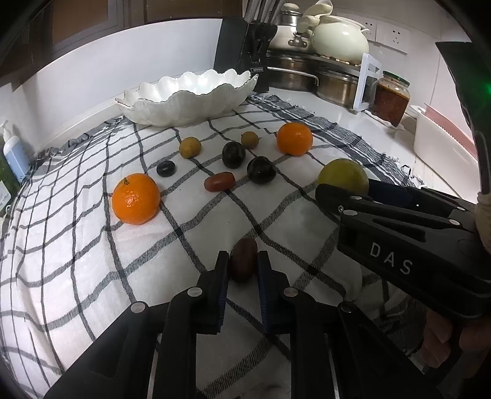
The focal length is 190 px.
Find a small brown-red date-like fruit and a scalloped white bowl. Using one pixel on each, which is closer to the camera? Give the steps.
Small brown-red date-like fruit: at (244, 259), depth: about 11.4 cm
Scalloped white bowl: at (187, 95), depth: about 21.1 cm
Compare the depths: 11.4 < 21.1
Answer: small brown-red date-like fruit
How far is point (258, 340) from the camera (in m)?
0.09
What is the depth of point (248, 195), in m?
0.17
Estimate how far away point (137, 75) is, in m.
0.34
